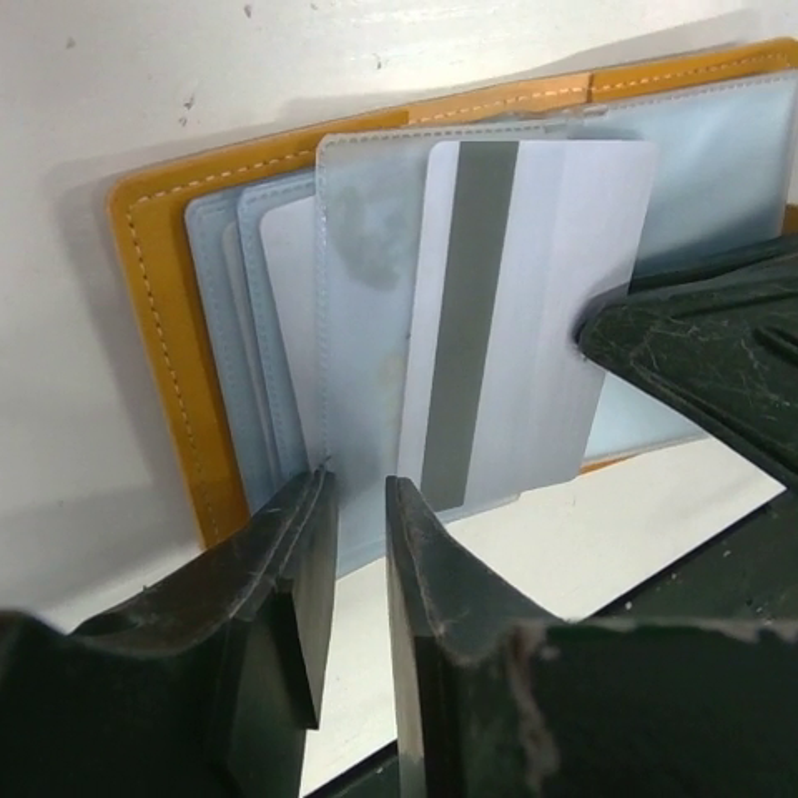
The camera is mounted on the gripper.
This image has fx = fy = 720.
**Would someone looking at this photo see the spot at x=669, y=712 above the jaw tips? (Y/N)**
N

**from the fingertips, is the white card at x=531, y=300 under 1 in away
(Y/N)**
N

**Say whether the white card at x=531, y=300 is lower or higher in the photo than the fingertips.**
higher

